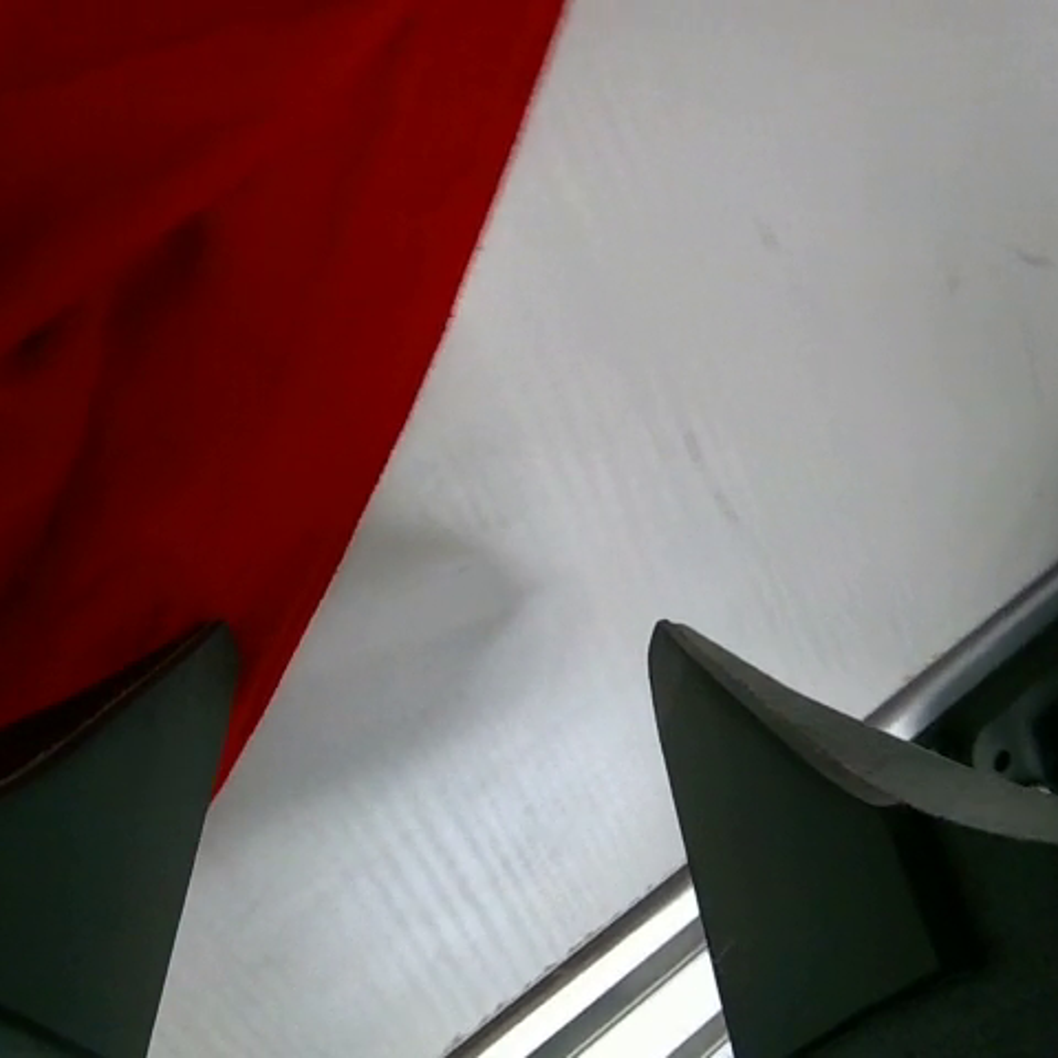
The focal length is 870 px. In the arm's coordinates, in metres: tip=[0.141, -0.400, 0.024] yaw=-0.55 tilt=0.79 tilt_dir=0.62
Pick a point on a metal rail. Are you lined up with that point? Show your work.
Metal rail: pixel (1037, 629)
Where the gripper would land if lowered straight down: (404, 619)
Offset right in the image: about 0.187 m
Offset up in the image: about -0.022 m
Image right, in the arm's axes = (cos(yaw), sin(yaw)) = (cos(-0.55), sin(-0.55)) = (0.853, -0.523)
Image up, in the arm's axes = (-sin(yaw), cos(yaw)) = (0.523, 0.853)
Move = offset right * image right + offset up * image up = 0.187 * (0.853, -0.523) + (-0.022) * (0.523, 0.853) = (0.148, -0.117) m
Goal = tip + move = (0.141, -0.400) + (0.148, -0.117) = (0.289, -0.517) m
Length of the move = sqrt(0.148^2 + (-0.117)^2) = 0.189 m
Lined up (within 0.02 m)? 0.189 >= 0.02, so no
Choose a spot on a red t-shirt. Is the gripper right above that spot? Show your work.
Red t-shirt: pixel (69, 329)
Where the gripper would land if lowered straight down: (404, 619)
Offset right in the image: about -0.056 m
Offset up in the image: about 0.053 m
Image right, in the arm's axes = (cos(yaw), sin(yaw)) = (cos(-0.55), sin(-0.55)) = (0.853, -0.523)
Image up, in the arm's axes = (-sin(yaw), cos(yaw)) = (0.523, 0.853)
Move = offset right * image right + offset up * image up = -0.056 * (0.853, -0.523) + 0.053 * (0.523, 0.853) = (-0.020, 0.074) m
Goal = tip + move = (0.141, -0.400) + (-0.020, 0.074) = (0.121, -0.326) m
Length of the move = sqrt((-0.020)^2 + 0.074^2) = 0.077 m
Lined up (within 0.02 m)? 0.077 >= 0.02, so no
